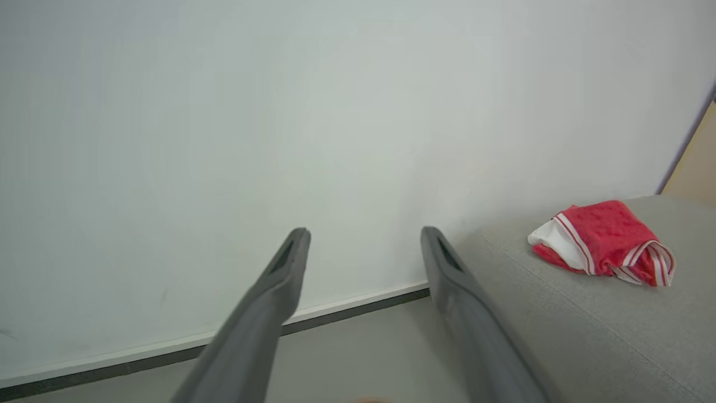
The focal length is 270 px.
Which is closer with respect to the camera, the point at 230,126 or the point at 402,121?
the point at 230,126

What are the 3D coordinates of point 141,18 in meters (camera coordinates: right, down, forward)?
(-0.293, -0.265, 0.348)

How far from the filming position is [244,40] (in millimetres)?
406

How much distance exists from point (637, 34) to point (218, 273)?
4.202 ft

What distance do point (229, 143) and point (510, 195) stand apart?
2.535 ft

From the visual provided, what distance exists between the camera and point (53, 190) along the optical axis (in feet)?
1.275

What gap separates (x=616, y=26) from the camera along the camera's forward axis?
26.85 inches

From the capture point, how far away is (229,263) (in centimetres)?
56.0

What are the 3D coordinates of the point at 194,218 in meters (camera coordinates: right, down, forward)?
(-0.298, 0.007, 0.493)

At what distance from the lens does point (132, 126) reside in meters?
0.397

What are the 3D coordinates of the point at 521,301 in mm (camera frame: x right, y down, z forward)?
(305, 164, 504)

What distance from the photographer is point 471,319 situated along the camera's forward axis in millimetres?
70

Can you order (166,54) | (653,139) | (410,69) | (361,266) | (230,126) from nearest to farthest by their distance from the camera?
(166,54) → (230,126) → (410,69) → (361,266) → (653,139)

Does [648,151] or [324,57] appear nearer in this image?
[324,57]

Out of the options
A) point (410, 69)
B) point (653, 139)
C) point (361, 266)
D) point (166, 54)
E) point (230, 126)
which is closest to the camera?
point (166, 54)

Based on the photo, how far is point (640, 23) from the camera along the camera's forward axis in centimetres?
71.3

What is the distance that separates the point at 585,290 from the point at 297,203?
0.546 metres

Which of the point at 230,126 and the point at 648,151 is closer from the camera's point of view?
the point at 230,126

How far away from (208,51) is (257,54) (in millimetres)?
70

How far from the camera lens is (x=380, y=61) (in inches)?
19.66

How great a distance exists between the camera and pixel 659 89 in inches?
35.29

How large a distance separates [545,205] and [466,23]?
26.71 inches

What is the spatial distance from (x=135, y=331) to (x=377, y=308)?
58.1cm
